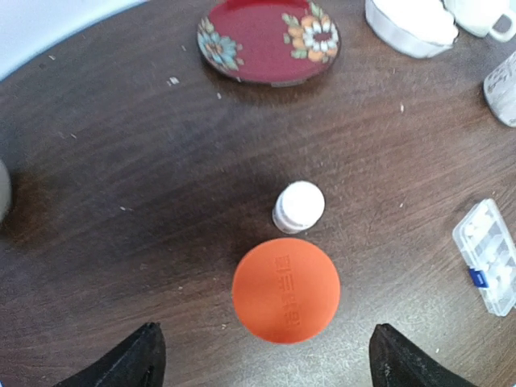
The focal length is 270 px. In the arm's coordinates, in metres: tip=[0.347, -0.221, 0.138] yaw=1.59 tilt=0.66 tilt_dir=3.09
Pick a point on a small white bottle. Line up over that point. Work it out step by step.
Small white bottle: at (298, 210)
Spot straight below the gripper: (264, 324)
Gap right in the image ≈ 0.023 m
Gap up in the image ≈ 0.066 m
Image right, in the arm's axes = (cos(yaw), sin(yaw)) = (cos(1.59), sin(1.59)) = (-0.019, 1.000)
Image up, in the arm's axes = (-sin(yaw), cos(yaw)) = (-1.000, -0.019)
Move = gap right × image right + gap up × image up = 0.023 × (-0.019, 1.000) + 0.066 × (-1.000, -0.019) = (-0.066, 0.022) m
Target = tip + move = (0.347, -0.221) + (-0.066, 0.022) = (0.281, -0.199) m
Length of the move = √((-0.066)² + 0.022²) = 0.070 m
Lined up to begin with (within 0.02 m)? 0.070 ≥ 0.02, so no
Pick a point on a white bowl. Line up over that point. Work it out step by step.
White bowl: at (400, 39)
Spot straight below the gripper: (264, 324)
Gap right in the image ≈ 0.167 m
Gap up in the image ≈ 0.283 m
Image right, in the arm's axes = (cos(yaw), sin(yaw)) = (cos(1.59), sin(1.59)) = (-0.019, 1.000)
Image up, in the arm's axes = (-sin(yaw), cos(yaw)) = (-1.000, -0.019)
Move = gap right × image right + gap up × image up = 0.167 × (-0.019, 1.000) + 0.283 × (-1.000, -0.019) = (-0.286, 0.162) m
Target = tip + move = (0.347, -0.221) + (-0.286, 0.162) = (0.061, -0.059) m
Length of the move = √((-0.286)² + 0.162²) = 0.329 m
Lined up to begin with (within 0.02 m)? 0.329 ≥ 0.02, so no
